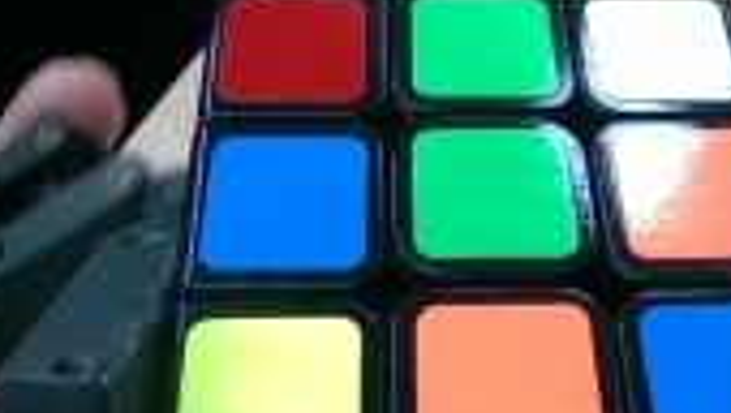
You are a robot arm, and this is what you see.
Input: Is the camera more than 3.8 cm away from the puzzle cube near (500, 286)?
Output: Yes
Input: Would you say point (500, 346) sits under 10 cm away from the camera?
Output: Yes
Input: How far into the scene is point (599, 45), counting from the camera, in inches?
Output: About 3.9 in
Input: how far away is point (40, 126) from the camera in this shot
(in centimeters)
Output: About 17.4 cm
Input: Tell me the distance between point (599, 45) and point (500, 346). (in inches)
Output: About 1.5 in
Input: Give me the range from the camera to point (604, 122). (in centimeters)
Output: About 9.4 cm
